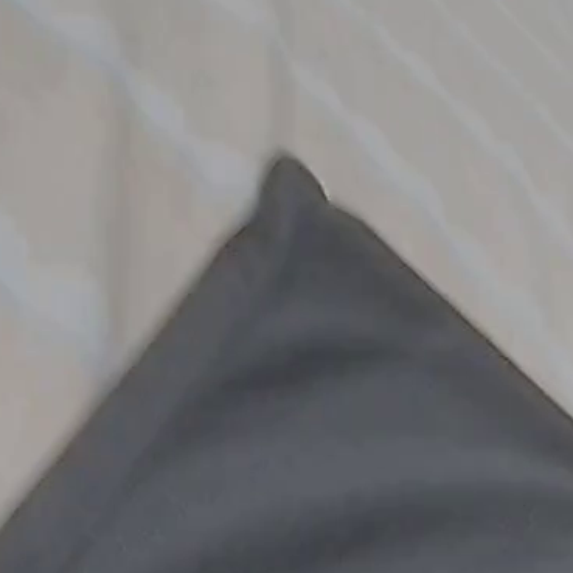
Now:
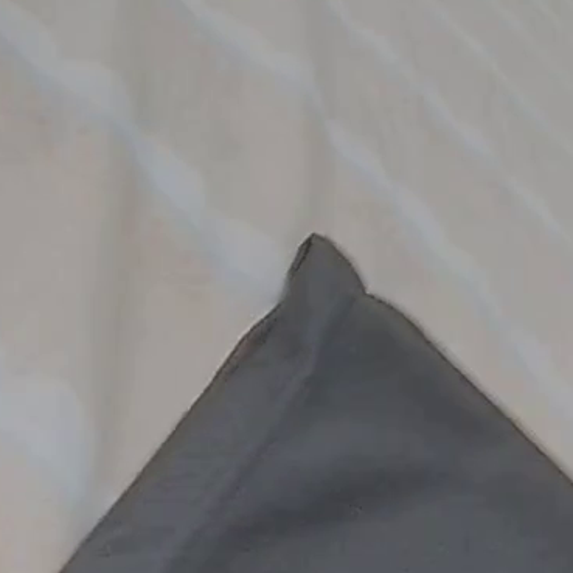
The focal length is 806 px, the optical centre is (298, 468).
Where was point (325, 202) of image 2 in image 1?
[288, 126]
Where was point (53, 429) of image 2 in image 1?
[74, 307]
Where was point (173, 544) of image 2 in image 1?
[175, 394]
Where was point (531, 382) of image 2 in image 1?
[472, 278]
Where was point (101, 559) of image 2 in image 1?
[119, 405]
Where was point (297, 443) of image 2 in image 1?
[271, 319]
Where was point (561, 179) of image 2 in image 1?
[501, 104]
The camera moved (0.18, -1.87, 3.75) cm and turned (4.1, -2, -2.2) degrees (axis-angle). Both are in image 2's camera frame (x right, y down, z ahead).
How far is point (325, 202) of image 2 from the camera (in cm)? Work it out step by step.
In image 1: (288, 126)
Lens distortion: too large to triangulate
Depth ≈ 22.3 cm
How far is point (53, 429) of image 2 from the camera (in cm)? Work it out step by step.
In image 1: (74, 307)
Lens distortion: too large to triangulate
Depth ≈ 14.6 cm
